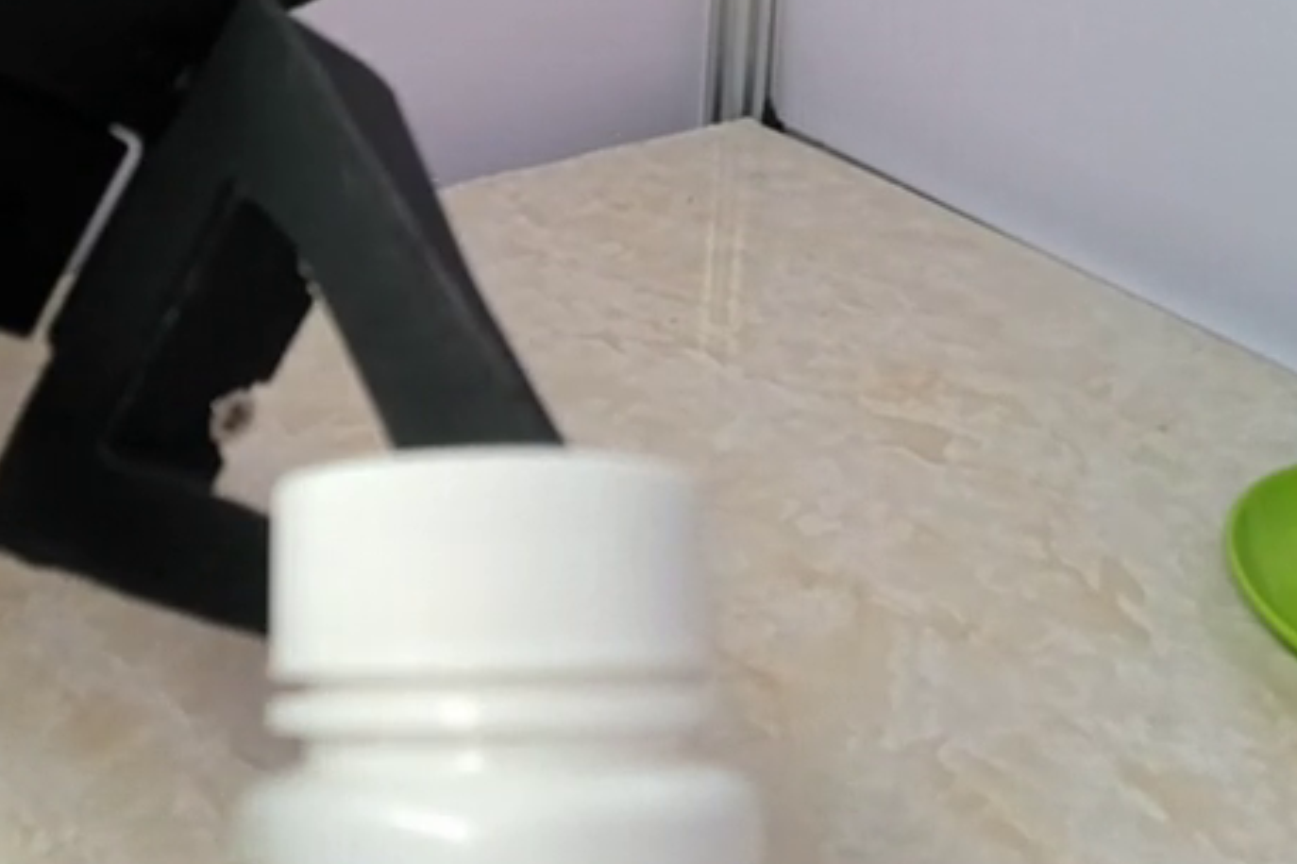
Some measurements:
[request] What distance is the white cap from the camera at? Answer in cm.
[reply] 8
